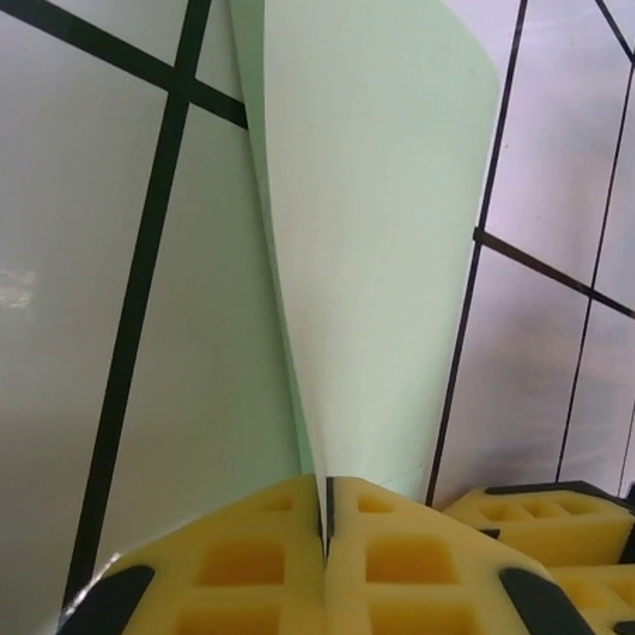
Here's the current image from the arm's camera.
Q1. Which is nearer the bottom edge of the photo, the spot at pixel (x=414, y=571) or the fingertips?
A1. the spot at pixel (x=414, y=571)

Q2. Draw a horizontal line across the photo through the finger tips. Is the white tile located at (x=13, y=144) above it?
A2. yes

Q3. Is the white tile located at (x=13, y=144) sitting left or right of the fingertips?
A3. left

